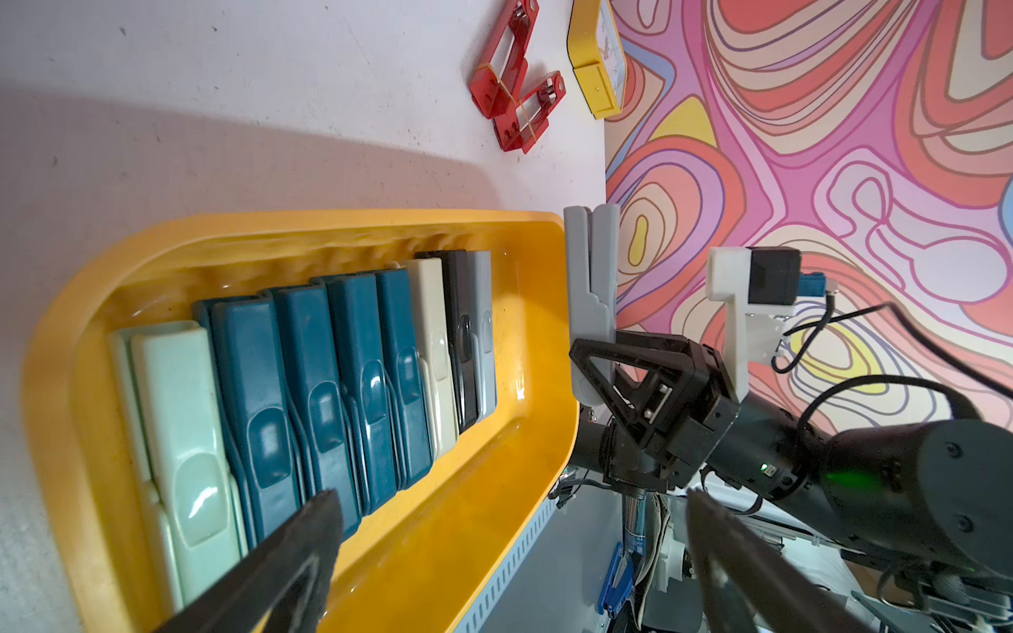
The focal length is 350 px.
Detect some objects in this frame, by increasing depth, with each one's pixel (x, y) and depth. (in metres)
1. light green plastic clip: [192, 518]; 0.142 m
2. dark teal plastic clip: [244, 331]; 0.154 m
3. yellow plastic bin: [418, 562]; 0.259 m
4. red plastic clip: [493, 94]; 0.339 m
5. red plastic clip: [523, 123]; 0.402 m
6. yellow plastic box: [596, 54]; 0.492 m
7. blue plastic clamp: [615, 592]; 0.735 m

